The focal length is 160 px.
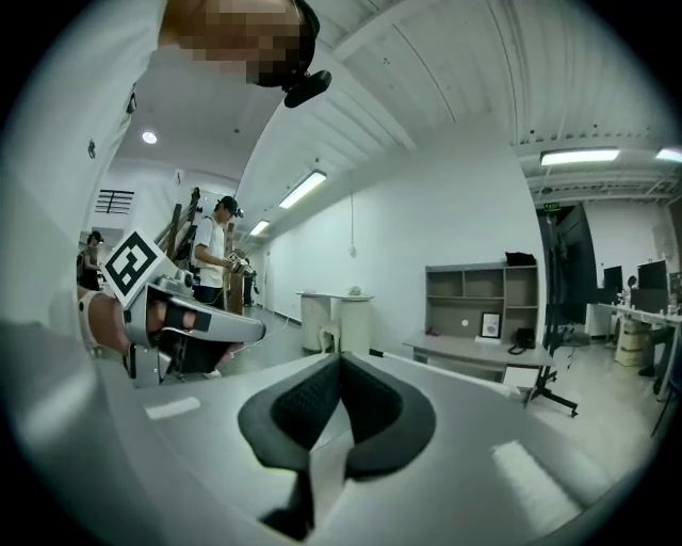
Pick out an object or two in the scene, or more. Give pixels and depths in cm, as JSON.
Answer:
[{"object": "desk", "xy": [469, 349], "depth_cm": 86.1}]

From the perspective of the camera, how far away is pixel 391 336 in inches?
64.77

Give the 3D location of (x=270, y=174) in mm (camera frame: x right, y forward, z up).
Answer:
(-1138, 2251, 1602)

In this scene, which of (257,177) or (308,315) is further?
(257,177)

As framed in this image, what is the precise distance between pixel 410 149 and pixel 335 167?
3.778 ft

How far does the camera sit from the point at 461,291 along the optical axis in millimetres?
1159

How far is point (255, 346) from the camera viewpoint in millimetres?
1939

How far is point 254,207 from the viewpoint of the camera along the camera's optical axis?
324.1cm

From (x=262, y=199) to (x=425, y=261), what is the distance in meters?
3.208

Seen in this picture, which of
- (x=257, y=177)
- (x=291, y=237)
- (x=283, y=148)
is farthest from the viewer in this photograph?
(x=291, y=237)

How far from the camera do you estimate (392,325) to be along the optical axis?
164.6 cm

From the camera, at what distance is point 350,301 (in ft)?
4.896

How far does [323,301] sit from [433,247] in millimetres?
1357

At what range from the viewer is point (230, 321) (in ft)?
0.458

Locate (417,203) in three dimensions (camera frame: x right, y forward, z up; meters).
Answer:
(0.789, 1.491, 0.722)

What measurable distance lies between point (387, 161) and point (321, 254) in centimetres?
168.6

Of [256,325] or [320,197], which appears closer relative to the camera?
[256,325]

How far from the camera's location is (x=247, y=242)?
16.341 feet
